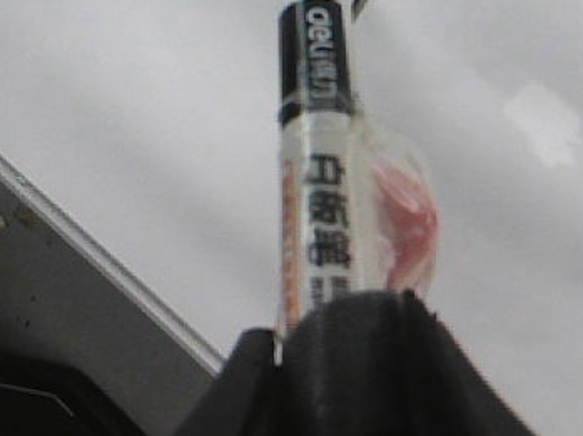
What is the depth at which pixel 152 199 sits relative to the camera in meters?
0.35

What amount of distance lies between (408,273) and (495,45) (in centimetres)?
7.3

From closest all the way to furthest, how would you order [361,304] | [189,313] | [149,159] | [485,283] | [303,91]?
[361,304] → [303,91] → [485,283] → [149,159] → [189,313]

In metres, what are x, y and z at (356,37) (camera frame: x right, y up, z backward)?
(0.018, 0.050, -0.224)

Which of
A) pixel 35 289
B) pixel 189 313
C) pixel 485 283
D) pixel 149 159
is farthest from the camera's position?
pixel 35 289

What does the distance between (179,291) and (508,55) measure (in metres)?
0.22

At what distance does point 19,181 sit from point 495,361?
25.9cm

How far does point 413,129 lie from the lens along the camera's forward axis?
230 mm

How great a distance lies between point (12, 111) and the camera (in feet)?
1.24

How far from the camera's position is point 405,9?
0.21 meters

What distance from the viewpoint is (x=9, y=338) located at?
110.8cm

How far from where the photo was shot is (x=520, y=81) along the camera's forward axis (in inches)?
7.81

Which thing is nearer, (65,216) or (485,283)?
(485,283)

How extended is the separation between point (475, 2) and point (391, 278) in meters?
0.09

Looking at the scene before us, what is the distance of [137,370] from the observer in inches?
42.83

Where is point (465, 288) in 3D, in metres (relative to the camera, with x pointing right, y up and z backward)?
(0.054, -0.022, -0.255)

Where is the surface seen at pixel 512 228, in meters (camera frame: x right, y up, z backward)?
(0.062, -0.003, -0.228)

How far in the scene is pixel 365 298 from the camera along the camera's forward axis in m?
0.12

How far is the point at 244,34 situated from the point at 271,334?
0.16 meters

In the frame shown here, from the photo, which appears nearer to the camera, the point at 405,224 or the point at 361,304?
the point at 361,304

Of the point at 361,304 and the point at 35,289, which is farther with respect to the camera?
the point at 35,289

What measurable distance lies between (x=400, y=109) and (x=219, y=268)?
14.0 cm

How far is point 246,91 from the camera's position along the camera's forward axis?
0.875ft
